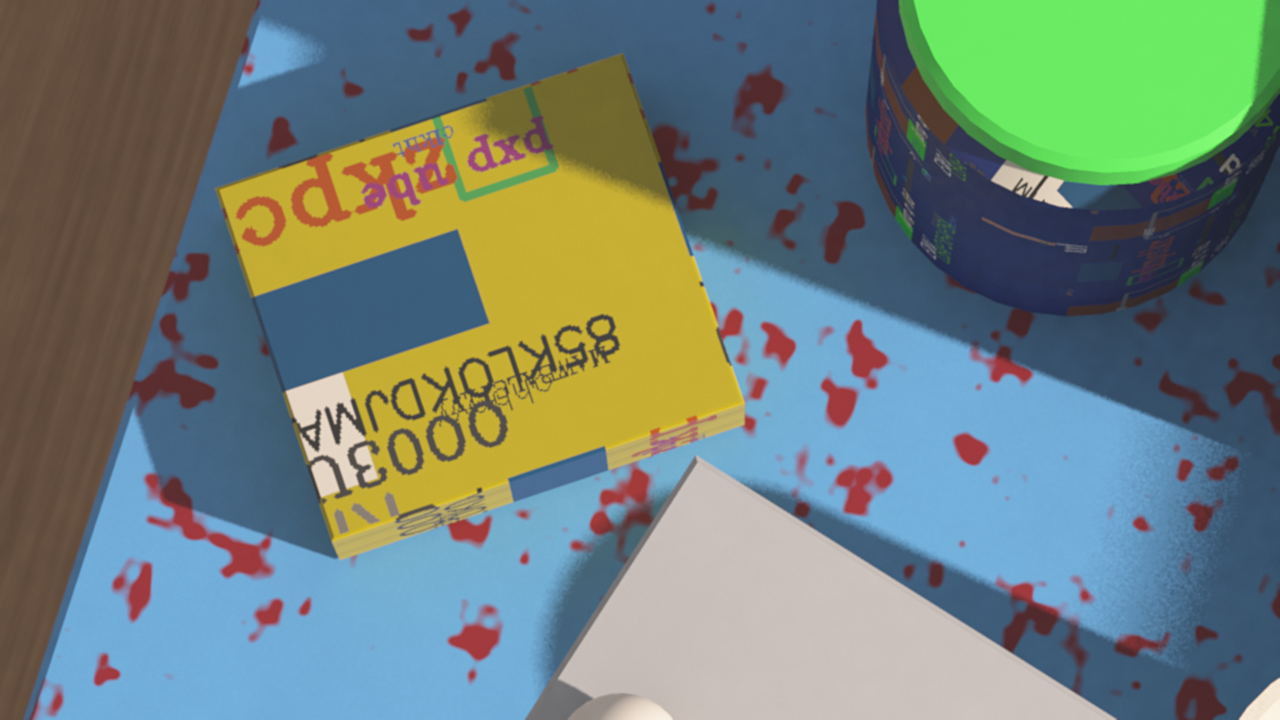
[INFO] the box near x=481, y=306 to the surface at x=1190, y=26 dist: 17.5 cm
[INFO] the surface at x=1023, y=160 to the surface at x=506, y=270 dist: 14.0 cm
[INFO] the surface at x=1051, y=191 to the surface at x=823, y=130 dist: 12.6 cm
[INFO] the surface at x=0, y=134 to the surface at x=1021, y=542 dist: 72.3 cm
[INFO] the surface at x=1190, y=26 depth from viewpoint: 106.2 cm
[INFO] range to the surface at x=1021, y=542: 117.7 cm
[INFO] the box near x=481, y=306 distance from viewpoint: 116.0 cm
[INFO] the surface at x=1051, y=191 z distance from camera: 107.5 cm
